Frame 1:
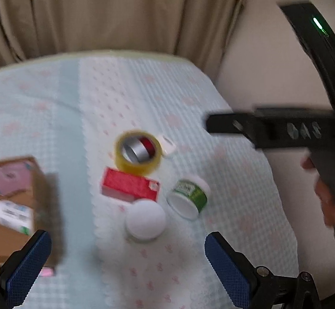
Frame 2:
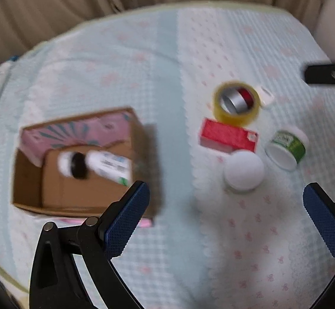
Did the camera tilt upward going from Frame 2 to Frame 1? yes
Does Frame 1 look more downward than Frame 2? no
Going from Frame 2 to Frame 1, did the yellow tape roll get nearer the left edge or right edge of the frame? left edge
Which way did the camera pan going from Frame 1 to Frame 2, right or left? left
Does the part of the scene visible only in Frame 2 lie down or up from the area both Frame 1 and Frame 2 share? down
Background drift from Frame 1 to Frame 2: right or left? right
